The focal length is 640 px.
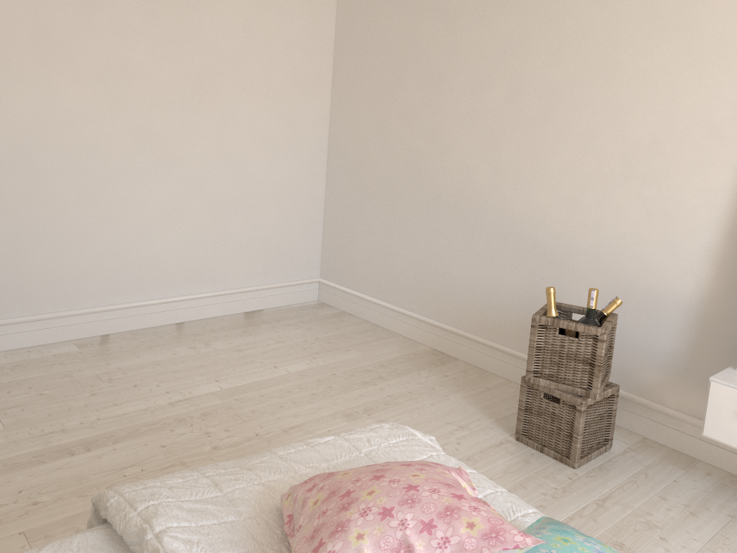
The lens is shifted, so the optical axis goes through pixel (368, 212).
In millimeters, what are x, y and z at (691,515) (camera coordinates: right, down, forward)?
(1076, 1011, 2116)

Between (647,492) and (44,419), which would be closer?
(647,492)

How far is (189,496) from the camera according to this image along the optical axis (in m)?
1.14

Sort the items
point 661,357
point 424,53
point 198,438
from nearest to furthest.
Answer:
point 198,438
point 661,357
point 424,53

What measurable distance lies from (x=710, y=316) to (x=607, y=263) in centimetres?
46

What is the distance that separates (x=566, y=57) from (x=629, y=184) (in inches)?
25.5

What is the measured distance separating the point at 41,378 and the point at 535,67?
2662 mm

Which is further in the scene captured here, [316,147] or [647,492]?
[316,147]

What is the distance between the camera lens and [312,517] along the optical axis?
0.99m

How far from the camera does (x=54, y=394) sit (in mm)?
2665

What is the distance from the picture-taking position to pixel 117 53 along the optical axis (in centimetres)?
325

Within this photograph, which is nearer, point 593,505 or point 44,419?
point 593,505

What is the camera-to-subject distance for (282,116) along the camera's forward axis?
3.95 meters

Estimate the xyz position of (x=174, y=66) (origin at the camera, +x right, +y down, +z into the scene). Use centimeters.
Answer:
(-105, -79, 345)

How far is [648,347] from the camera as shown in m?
2.65

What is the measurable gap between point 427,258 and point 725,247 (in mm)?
1557

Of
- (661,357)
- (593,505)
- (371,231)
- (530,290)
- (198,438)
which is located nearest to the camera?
(593,505)

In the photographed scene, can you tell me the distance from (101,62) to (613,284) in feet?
8.78

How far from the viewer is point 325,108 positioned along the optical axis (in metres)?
4.17

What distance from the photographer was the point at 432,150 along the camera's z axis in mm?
3518

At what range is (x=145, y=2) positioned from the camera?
3.30 m

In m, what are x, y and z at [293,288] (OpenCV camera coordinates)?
(-0.50, 0.50, 4.20)

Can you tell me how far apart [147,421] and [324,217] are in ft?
6.68
